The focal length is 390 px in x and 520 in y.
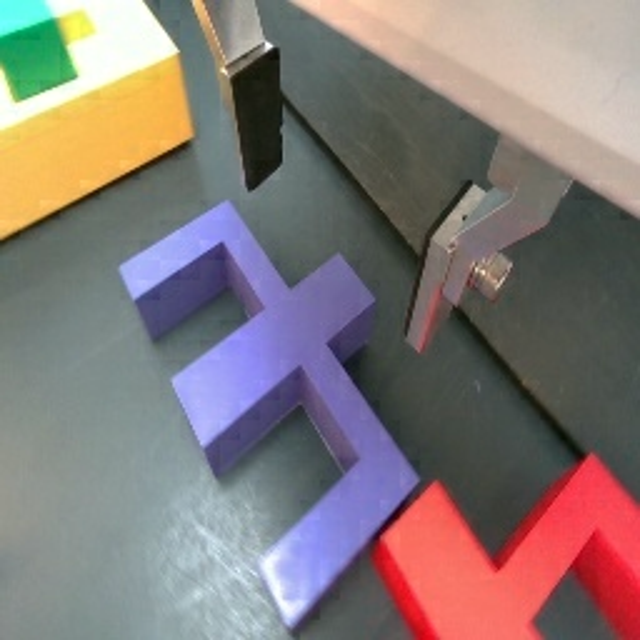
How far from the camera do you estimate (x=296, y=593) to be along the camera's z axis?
142 millimetres

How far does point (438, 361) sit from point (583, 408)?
0.071 m

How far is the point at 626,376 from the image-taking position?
18.2cm

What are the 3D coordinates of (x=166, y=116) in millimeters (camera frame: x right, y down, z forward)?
(-103, -107, 273)

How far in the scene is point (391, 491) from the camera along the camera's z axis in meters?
0.160

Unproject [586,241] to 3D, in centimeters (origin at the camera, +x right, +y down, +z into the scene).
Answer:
(13.6, -2.9, 19.2)

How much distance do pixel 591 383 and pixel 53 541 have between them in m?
0.261

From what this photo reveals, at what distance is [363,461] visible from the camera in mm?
165

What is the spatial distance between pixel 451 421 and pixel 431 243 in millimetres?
117

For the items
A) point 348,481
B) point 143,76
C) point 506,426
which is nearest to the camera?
point 348,481

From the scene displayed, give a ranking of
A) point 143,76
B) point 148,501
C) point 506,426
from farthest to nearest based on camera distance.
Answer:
point 143,76, point 506,426, point 148,501

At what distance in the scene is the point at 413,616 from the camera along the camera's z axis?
15.4 centimetres

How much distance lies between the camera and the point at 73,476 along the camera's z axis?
0.189m

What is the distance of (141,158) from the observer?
0.912 feet

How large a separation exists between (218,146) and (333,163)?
0.089m

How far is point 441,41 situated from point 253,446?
0.539 ft

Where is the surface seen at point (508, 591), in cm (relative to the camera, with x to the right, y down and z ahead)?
(7.3, 7.6, 14.5)

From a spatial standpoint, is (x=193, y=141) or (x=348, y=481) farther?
(x=193, y=141)

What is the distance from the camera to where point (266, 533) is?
0.590 ft

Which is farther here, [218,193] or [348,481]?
[218,193]

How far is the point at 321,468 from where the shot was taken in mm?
194

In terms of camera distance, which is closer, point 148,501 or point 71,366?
point 148,501

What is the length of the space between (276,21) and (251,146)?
0.200m
